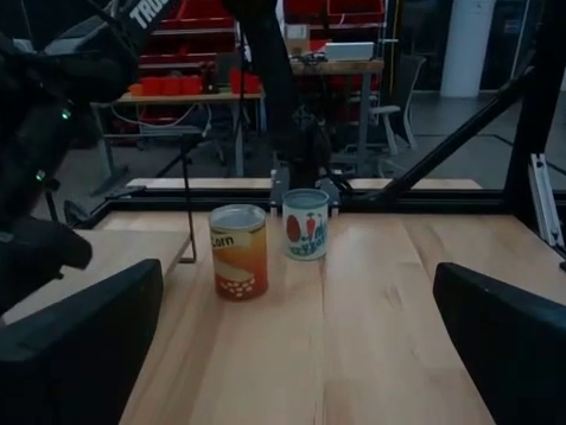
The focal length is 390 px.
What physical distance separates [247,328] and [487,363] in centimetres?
35.4

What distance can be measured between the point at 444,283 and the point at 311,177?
0.580 m

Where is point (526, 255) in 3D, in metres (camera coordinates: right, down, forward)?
(0.342, 0.061, 0.544)

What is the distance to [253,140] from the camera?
326.1cm

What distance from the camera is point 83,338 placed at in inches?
2.63

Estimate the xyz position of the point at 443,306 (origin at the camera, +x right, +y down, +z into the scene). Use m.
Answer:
(0.044, 0.026, 0.105)

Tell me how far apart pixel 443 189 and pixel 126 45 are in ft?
1.949

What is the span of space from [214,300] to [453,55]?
5.228 meters

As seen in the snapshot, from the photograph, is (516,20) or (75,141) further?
(516,20)

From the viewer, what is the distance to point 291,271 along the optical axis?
0.521 meters

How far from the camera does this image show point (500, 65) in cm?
495.6

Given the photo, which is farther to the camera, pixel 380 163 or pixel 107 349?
pixel 380 163

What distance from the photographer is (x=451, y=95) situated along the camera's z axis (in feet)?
16.251

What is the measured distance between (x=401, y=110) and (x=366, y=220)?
2.453 m

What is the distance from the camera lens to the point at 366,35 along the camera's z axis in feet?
11.279

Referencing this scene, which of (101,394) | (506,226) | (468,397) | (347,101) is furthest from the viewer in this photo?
(347,101)

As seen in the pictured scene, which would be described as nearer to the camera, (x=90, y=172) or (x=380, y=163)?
(x=380, y=163)

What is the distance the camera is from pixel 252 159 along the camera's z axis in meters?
3.239

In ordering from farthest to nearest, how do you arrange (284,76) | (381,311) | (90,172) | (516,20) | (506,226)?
(516,20) → (90,172) → (506,226) → (284,76) → (381,311)

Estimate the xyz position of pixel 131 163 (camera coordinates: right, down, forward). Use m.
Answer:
(-1.356, -0.440, 3.395)

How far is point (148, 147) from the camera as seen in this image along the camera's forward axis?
384.0 centimetres

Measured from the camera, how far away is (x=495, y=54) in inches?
193.16

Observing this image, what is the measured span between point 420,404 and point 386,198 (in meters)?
0.410
